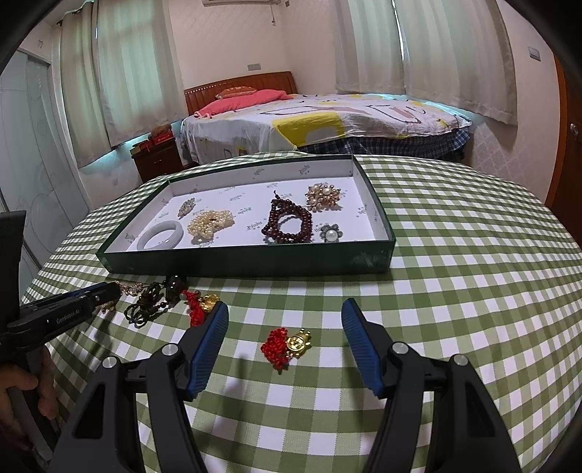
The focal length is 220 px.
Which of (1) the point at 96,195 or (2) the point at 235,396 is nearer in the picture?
(2) the point at 235,396

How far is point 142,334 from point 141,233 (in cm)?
19.3

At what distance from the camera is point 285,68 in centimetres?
216.9

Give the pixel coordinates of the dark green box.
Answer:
(247,264)

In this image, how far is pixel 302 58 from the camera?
75.49 inches

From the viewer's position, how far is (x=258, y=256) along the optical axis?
0.174 m

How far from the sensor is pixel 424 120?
2.592 feet

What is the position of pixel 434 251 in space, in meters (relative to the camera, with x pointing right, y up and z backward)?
(0.148, -0.001, -0.182)

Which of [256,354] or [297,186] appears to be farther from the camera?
[297,186]

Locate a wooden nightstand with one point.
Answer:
(156, 160)

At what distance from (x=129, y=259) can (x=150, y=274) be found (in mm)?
30

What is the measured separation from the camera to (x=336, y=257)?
167 millimetres

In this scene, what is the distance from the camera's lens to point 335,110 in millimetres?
639

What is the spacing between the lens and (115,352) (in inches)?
5.62

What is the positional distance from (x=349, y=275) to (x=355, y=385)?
9.2 centimetres

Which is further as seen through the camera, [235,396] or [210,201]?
[210,201]

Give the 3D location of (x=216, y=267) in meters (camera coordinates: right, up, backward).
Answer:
(-0.059, -0.016, -0.190)

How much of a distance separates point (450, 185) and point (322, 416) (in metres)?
0.372

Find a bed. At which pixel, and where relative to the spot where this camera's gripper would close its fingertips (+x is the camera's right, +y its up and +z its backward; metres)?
(327,120), offset (0.124, 0.398, -0.411)

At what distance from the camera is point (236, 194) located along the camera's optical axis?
330 mm

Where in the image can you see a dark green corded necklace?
(153, 298)

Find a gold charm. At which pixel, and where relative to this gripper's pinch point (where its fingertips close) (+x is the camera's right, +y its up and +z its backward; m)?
(287, 344), offset (0.002, -0.024, -0.005)
